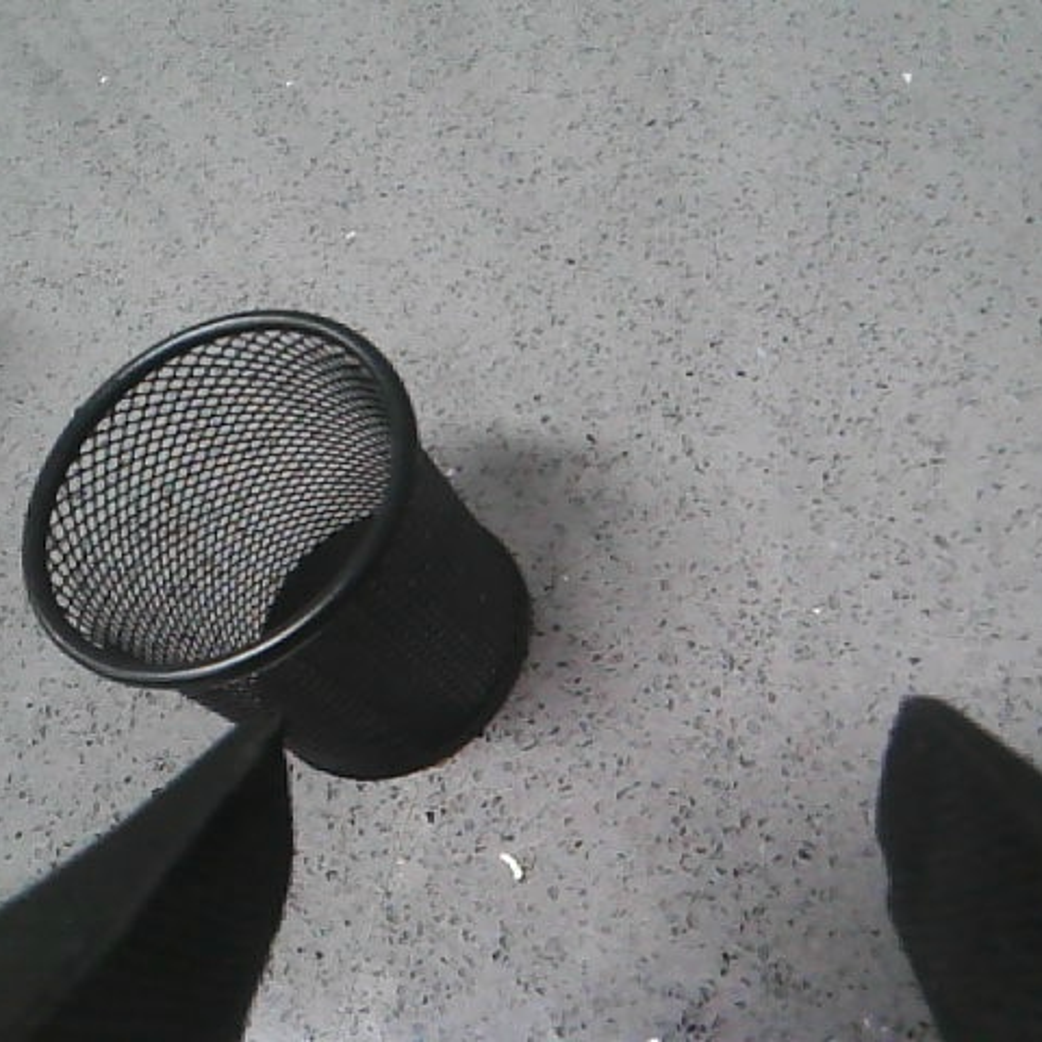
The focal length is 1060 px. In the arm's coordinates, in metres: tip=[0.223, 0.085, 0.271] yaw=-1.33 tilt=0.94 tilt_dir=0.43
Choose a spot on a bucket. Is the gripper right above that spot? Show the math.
Bucket: at (411, 630)
Spot straight below the gripper: (772, 979)
Gap right in the picture ≈ -0.062 m
Gap up in the picture ≈ 0.066 m
Picture right, in the arm's axes = (cos(yaw), sin(yaw)) = (cos(-1.33), sin(-1.33)) = (0.238, -0.971)
Picture up, in the arm's axes = (-sin(yaw), cos(yaw)) = (0.971, 0.238)
Move = gap right × picture right + gap up × picture up = -0.062 × (0.238, -0.971) + 0.066 × (0.971, 0.238) = (0.049, 0.076) m
Goal = tip + move = (0.223, 0.085) + (0.049, 0.076) = (0.272, 0.161) m
Length of the move = √(0.049² + 0.076²) = 0.090 m
Lined up (within 0.02 m)? 0.090 ≥ 0.02, so no
